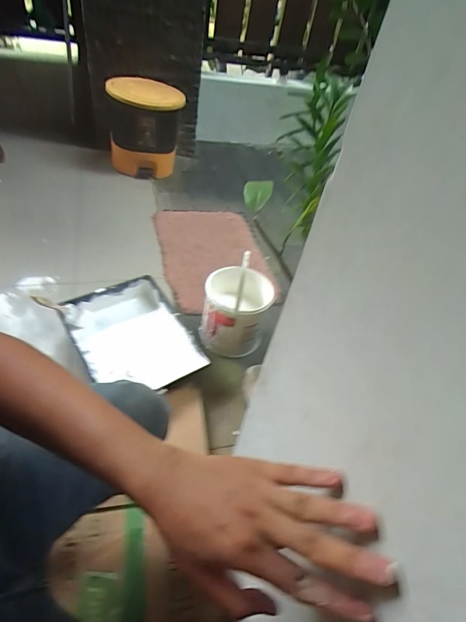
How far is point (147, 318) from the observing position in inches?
42.03

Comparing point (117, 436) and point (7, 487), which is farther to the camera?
point (7, 487)

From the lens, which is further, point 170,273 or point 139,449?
point 170,273

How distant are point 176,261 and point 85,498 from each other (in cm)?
92.2

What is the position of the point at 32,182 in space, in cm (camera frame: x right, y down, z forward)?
(-87.6, -56.0, 161.4)

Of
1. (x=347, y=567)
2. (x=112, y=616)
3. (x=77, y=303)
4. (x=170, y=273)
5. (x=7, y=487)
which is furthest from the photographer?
(x=170, y=273)

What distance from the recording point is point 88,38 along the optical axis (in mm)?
1511

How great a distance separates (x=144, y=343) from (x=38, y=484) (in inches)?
21.48

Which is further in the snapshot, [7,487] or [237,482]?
[7,487]

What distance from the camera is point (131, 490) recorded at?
0.288 meters

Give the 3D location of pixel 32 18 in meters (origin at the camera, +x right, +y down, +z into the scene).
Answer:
(-0.891, -1.295, 1.643)

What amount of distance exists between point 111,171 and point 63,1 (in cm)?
67.1

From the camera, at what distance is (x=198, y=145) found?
193.3 centimetres

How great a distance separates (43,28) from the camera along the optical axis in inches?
66.09

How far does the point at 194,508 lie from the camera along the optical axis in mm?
265

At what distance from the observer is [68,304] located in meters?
0.982

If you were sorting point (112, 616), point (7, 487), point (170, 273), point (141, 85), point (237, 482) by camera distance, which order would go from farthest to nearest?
point (141, 85)
point (170, 273)
point (112, 616)
point (7, 487)
point (237, 482)

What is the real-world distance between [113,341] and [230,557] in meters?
0.855

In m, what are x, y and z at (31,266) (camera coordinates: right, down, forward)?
(-0.817, -0.179, 1.501)

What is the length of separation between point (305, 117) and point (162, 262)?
29.18 inches

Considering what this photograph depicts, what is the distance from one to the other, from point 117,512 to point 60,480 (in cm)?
29.1

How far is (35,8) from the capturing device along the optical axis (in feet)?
5.139

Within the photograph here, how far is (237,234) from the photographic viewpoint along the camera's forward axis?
144.1 cm
